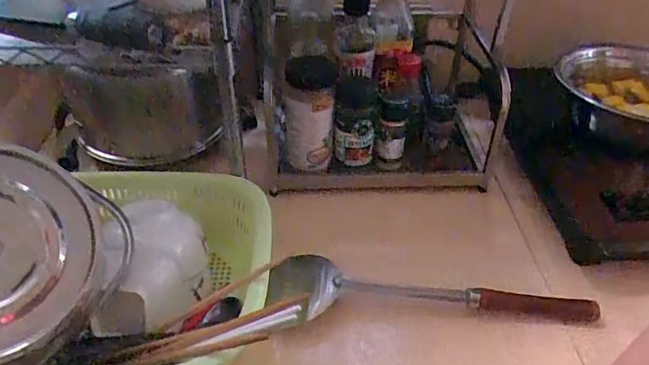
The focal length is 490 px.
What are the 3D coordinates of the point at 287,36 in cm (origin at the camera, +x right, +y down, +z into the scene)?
(-5.9, -23.3, 77.8)

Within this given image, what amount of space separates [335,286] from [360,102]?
0.25m

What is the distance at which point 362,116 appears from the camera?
2.120 feet

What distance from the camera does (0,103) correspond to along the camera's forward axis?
0.66 m

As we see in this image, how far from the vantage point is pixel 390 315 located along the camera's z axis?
0.51 m

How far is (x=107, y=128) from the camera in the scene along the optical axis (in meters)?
0.67

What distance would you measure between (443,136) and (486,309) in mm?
274

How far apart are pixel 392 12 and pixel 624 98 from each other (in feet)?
1.18

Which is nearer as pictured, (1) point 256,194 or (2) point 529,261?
(1) point 256,194

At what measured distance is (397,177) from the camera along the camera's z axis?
2.255 ft

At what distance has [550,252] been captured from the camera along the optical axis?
0.61 metres

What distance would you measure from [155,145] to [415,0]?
1.603ft

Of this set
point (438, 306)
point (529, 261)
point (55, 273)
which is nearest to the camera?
point (55, 273)

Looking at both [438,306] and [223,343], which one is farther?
[438,306]

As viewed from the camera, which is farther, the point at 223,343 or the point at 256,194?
the point at 256,194

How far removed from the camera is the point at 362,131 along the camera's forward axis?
663mm

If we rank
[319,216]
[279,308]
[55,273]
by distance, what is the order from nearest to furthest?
1. [55,273]
2. [279,308]
3. [319,216]

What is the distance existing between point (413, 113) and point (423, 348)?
307 mm

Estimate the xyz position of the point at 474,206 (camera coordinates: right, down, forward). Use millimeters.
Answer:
(202, 33, 655)

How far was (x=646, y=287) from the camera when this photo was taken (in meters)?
0.55

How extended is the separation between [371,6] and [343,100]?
25.4 centimetres

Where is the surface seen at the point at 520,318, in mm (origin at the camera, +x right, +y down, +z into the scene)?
(208, 144, 519)

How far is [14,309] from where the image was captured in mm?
273
